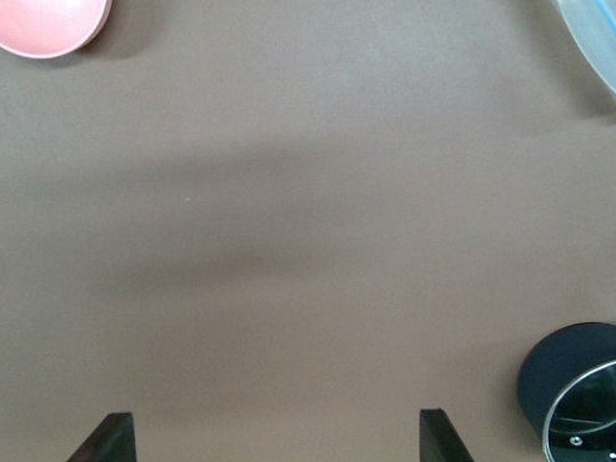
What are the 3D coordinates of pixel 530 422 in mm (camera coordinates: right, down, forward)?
(257, 222, 549)

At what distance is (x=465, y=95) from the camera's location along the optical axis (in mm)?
477

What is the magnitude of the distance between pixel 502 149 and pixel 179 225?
34.6 cm

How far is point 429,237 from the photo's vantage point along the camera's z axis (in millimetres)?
518

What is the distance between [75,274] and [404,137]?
38.7cm

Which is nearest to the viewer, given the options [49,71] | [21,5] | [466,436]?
[21,5]

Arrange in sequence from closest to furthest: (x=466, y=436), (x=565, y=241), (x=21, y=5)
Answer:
(x=21, y=5) < (x=565, y=241) < (x=466, y=436)

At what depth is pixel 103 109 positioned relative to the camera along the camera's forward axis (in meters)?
0.488

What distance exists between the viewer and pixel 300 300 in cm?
54.2

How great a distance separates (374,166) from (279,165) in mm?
98

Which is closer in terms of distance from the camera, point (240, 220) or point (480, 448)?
point (240, 220)

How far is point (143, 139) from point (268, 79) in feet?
0.464

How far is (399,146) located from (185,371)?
0.356m

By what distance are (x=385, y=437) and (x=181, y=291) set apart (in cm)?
30.8

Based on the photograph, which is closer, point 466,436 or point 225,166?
point 225,166

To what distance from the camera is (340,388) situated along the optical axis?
1.882 feet

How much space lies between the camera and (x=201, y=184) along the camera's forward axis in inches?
19.96

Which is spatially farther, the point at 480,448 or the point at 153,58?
the point at 480,448

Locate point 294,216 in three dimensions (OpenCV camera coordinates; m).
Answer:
(-0.015, -0.015, 0.514)

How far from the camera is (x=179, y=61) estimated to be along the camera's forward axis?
474mm

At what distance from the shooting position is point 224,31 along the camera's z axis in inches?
18.32

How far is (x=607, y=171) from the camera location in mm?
494

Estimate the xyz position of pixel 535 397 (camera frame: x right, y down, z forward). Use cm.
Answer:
(25.0, 18.4, 52.3)
